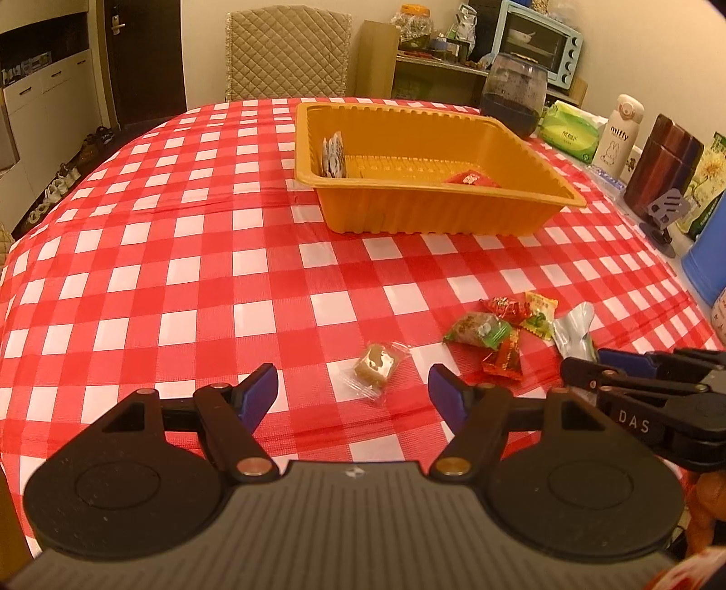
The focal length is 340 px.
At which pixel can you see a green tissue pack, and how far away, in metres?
(570, 132), 0.561 metres

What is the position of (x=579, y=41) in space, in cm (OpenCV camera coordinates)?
(95.8, -104.0, 89.6)

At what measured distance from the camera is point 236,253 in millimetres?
265

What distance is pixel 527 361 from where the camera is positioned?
0.711 ft

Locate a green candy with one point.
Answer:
(477, 329)

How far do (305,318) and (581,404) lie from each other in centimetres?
18.1

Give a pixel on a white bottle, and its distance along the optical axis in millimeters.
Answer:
(624, 132), 426 millimeters

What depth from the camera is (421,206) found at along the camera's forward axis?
26.8 centimetres

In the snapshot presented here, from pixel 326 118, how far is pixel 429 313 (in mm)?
273

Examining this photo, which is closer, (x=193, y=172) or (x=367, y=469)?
(x=367, y=469)

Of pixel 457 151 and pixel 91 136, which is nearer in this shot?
pixel 457 151

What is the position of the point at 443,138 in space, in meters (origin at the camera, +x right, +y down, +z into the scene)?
(0.117, -0.194, 0.404)

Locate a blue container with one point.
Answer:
(708,254)

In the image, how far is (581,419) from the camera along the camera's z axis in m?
0.072

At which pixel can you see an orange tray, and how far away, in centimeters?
(436, 213), 27.8 centimeters

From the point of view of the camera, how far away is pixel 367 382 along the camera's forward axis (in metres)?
0.198

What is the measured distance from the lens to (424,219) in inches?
11.23

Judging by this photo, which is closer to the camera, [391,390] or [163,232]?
[391,390]

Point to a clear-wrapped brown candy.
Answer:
(375, 366)

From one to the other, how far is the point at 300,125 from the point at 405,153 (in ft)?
0.522

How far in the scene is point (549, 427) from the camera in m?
0.068

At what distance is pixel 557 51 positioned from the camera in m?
0.973

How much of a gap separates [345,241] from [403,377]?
0.132m
